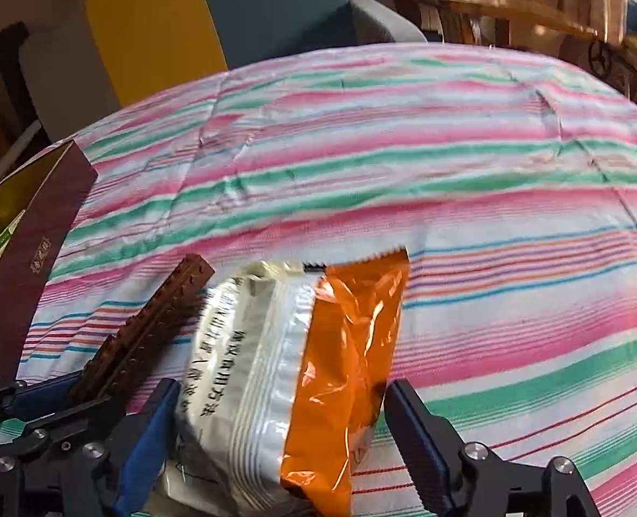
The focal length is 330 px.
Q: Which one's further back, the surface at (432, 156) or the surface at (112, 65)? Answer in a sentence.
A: The surface at (112, 65) sits farther back.
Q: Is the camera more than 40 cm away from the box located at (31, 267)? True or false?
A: False
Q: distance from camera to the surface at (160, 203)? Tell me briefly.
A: Maybe 23.8 cm.
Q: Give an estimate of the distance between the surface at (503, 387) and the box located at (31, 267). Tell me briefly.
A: Somewhere around 32.5 cm.
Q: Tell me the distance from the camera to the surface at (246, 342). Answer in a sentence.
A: It's about 10.0 cm away.
